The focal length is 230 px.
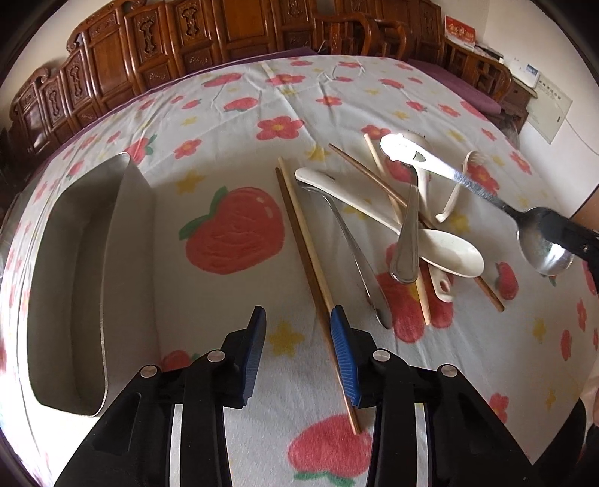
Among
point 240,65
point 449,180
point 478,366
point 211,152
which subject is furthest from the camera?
point 240,65

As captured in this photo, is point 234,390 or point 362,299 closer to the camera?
point 234,390

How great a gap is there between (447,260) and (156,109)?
0.481 metres

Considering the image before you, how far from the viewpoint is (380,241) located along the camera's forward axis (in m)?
0.155

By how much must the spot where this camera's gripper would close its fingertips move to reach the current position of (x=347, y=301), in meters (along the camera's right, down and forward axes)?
(0.030, -0.007, 0.006)

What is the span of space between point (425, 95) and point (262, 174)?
352 mm

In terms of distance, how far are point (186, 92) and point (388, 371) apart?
1.641 feet

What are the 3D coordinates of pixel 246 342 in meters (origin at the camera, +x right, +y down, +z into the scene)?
(-0.021, 0.035, 0.085)

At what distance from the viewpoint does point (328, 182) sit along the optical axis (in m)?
0.160

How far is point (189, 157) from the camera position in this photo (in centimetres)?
21.1

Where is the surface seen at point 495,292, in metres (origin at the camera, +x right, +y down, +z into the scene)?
(0.155, 0.030, 0.131)

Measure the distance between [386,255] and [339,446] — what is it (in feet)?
0.415

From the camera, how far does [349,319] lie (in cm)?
13.2

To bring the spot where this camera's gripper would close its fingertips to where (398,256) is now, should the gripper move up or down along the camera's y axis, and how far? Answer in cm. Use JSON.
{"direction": "up", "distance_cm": 3.4}

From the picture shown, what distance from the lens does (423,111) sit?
257 millimetres

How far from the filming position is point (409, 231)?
144mm

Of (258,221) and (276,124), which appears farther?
(276,124)

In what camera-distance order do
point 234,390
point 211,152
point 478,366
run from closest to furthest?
point 234,390
point 478,366
point 211,152

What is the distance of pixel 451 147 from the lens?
8.46 inches

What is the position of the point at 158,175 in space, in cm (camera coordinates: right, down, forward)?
(-15.0, -8.4, 20.2)

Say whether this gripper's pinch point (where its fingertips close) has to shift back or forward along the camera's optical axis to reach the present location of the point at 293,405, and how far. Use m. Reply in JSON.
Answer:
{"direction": "back", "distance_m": 0.021}

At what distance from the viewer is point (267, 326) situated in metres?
0.131

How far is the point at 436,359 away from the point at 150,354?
0.585 feet

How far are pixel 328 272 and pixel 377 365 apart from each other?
0.263ft

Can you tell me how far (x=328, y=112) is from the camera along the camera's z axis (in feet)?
0.792

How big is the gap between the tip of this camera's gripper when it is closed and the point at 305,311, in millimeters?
6
